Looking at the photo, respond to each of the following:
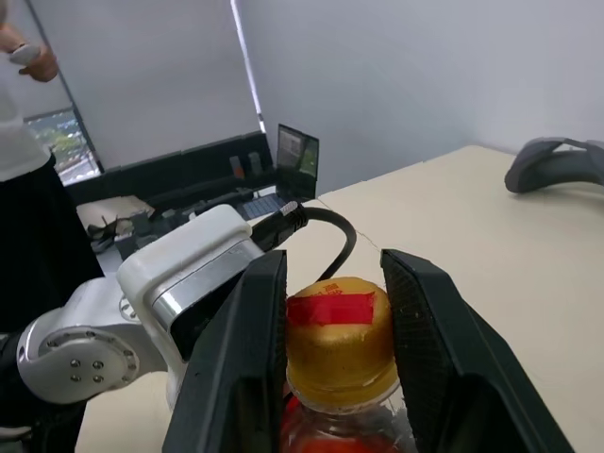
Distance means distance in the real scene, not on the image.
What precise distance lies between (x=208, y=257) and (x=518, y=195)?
1.847 ft

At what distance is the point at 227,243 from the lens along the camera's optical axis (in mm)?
130

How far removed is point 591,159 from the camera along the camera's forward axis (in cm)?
46.5

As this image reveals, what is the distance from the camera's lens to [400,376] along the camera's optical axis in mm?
85

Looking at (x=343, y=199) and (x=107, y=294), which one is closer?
(x=107, y=294)

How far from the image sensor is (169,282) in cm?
12.0

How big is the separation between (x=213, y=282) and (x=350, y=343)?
0.054 metres

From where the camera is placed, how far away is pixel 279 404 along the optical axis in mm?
65

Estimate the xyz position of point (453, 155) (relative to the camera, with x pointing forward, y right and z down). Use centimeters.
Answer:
(73.6, 31.1, -14.5)

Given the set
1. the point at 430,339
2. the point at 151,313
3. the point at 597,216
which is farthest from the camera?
the point at 597,216

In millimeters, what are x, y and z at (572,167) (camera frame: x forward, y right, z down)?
(497, 372, -82)

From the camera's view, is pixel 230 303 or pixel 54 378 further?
pixel 54 378

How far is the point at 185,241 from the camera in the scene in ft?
0.418

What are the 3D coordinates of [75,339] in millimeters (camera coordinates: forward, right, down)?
(205, -124, 62)

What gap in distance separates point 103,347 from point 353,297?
0.176 m

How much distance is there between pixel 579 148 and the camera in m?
0.474

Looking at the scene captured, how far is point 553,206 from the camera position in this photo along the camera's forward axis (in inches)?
20.03

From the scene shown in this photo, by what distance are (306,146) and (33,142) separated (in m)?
0.653

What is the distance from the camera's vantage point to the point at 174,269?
0.121 m

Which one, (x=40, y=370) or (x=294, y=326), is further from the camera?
(x=40, y=370)

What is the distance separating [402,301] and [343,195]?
619 mm

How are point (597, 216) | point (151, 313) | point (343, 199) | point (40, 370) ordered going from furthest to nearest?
point (343, 199) > point (597, 216) > point (40, 370) > point (151, 313)

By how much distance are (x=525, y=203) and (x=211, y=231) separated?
0.540 metres
